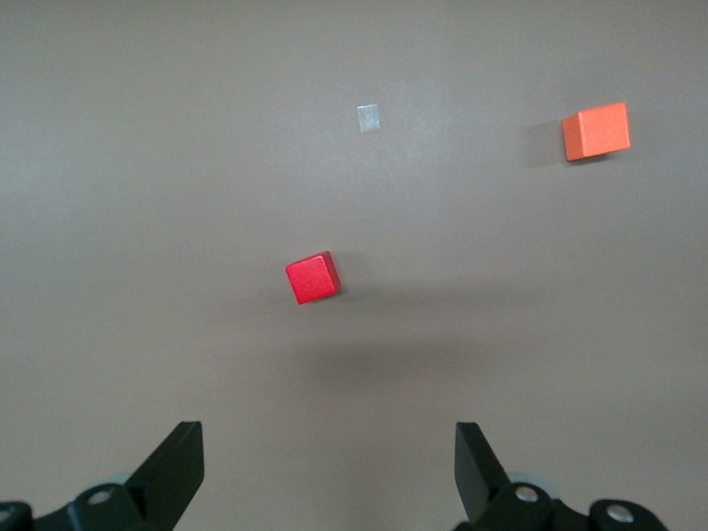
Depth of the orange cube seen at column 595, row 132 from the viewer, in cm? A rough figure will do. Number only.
46
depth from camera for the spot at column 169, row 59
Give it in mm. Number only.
521
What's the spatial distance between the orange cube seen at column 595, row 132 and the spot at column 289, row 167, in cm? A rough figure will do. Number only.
35
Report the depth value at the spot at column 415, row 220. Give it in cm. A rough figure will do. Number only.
53
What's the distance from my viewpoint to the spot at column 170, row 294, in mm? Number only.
569
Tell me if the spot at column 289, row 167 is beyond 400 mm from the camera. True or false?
true
